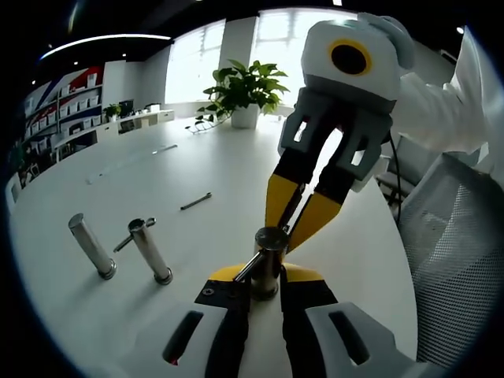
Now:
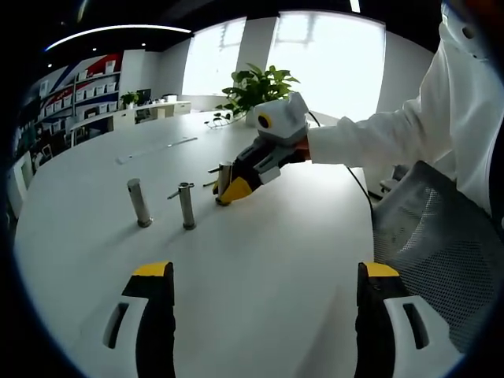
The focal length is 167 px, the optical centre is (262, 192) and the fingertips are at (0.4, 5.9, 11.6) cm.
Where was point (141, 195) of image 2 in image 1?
[90, 237]
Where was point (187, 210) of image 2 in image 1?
[152, 258]
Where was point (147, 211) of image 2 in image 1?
[105, 257]
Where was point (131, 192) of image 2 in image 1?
[74, 235]
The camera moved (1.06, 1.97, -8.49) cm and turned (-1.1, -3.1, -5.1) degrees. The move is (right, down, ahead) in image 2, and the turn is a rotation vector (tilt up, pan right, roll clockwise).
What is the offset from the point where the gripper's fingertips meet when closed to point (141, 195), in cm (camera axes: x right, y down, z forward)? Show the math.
Match in image 1: (90, 237)
Lens distortion: too large to triangulate
Depth by eye: about 16.8 cm
Right of the camera: about -15.0 cm
Down from the camera: about 0.4 cm
From the fingertips = (right, down, depth) - fingertips = (-15.0, 0.4, 16.8) - (0.4, 5.9, 11.6) = (-15.4, -5.5, 5.2) cm
Between the fingers? no
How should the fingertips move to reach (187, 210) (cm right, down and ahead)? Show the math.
Match in image 1: (152, 258)
Lens distortion: too large to triangulate
Depth by eye: about 18.6 cm
Right of the camera: about -9.1 cm
Down from the camera: about 2.2 cm
From the fingertips = (right, down, depth) - fingertips = (-9.1, 2.2, 18.6) - (0.4, 5.9, 11.6) = (-9.5, -3.7, 7.0) cm
Between the fingers? no
